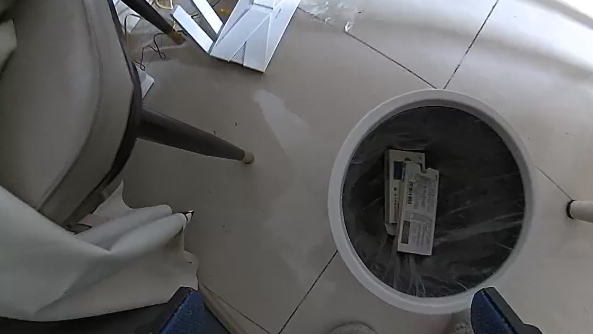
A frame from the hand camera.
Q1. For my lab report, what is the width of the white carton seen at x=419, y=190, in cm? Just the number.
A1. 6.1

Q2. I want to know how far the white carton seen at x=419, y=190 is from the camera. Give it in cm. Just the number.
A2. 52.9

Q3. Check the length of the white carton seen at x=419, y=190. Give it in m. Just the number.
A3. 0.144

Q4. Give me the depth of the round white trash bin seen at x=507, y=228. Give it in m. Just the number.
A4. 0.386

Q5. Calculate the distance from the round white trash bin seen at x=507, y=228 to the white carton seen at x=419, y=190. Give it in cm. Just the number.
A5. 17.5

